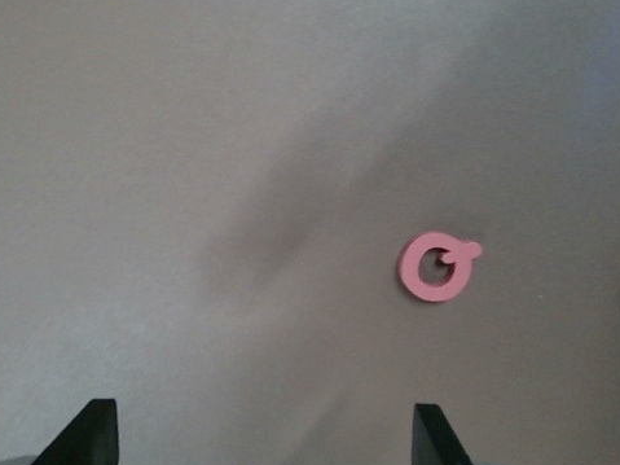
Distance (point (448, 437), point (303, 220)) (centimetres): 12.9
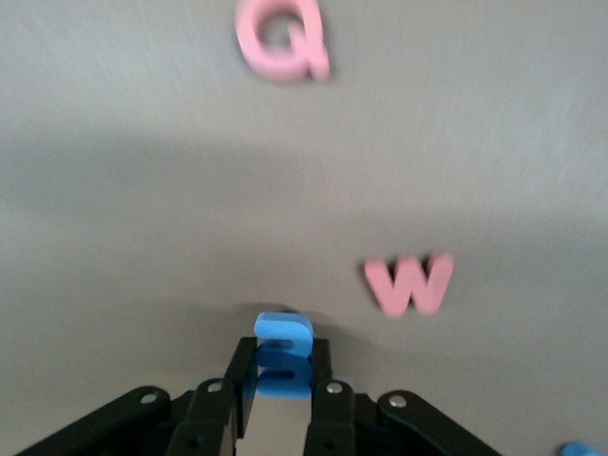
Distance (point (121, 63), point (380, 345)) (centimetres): 16.2
